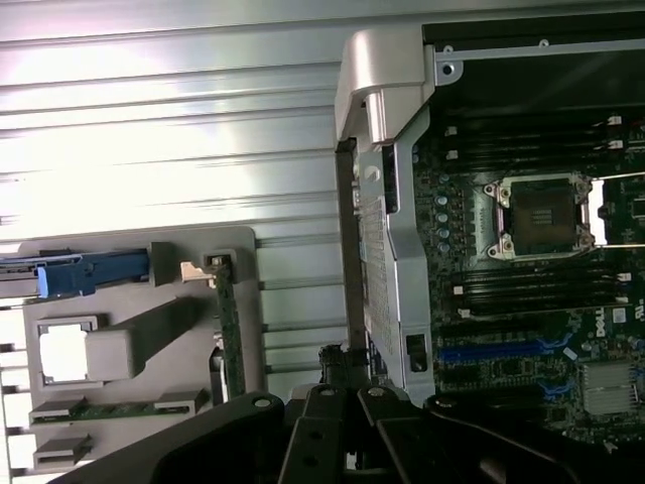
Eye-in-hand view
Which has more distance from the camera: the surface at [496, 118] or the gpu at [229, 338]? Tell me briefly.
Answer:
The surface at [496, 118], it's more distant.
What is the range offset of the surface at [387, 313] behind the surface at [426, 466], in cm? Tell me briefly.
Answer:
About 16.3 centimetres further away.
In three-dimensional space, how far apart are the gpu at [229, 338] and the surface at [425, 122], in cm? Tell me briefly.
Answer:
About 20.4 centimetres apart.
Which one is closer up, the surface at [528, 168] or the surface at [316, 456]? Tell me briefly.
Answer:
Closer: the surface at [316, 456]
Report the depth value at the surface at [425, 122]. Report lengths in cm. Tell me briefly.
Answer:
Its depth is about 21.6 centimetres.
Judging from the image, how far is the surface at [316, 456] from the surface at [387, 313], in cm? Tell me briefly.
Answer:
Just about 16.6 centimetres.
